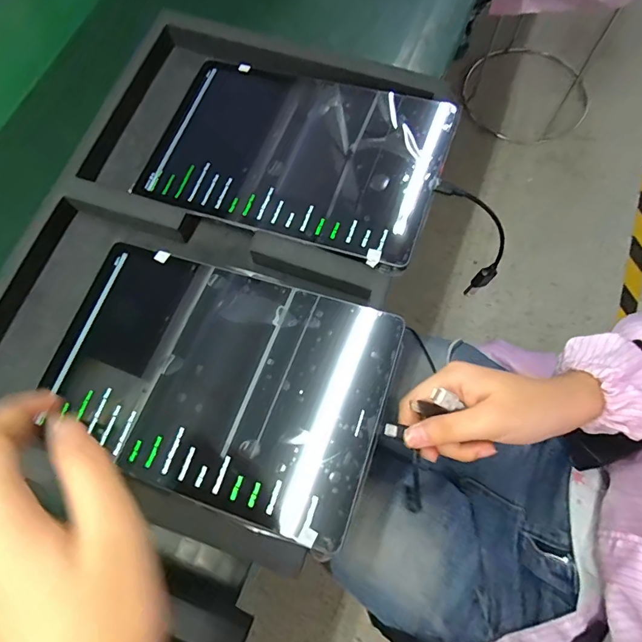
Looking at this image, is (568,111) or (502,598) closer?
(502,598)

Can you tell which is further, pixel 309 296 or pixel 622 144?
pixel 622 144

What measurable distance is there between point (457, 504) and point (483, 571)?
64mm

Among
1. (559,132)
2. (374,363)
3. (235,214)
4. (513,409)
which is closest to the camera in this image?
(513,409)

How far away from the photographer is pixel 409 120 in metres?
0.383

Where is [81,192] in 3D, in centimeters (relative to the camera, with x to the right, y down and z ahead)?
(-20.2, -10.9, 37.1)

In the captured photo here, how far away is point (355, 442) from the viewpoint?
0.984ft

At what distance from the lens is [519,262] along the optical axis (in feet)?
3.861

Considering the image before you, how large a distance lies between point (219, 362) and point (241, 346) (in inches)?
0.80

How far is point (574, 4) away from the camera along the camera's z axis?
932mm

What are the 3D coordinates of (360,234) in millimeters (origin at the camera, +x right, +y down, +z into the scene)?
(32, -70, 352)

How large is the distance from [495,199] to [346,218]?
3.303 feet

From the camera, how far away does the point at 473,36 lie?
4.573 feet

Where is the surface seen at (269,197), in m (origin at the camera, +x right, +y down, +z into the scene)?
(-0.045, -0.106, 0.375)

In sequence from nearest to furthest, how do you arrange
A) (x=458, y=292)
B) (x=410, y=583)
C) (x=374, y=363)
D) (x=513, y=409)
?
(x=513, y=409)
(x=374, y=363)
(x=410, y=583)
(x=458, y=292)

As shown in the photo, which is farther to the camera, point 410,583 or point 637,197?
point 637,197

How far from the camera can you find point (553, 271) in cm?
115.9

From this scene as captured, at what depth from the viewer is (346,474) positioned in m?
0.295

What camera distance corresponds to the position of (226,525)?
0.292 meters

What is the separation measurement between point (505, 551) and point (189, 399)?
31.9 cm

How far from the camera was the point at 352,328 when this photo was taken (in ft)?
1.067

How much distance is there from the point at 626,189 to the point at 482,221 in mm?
423

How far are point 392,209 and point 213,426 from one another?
8.59 inches
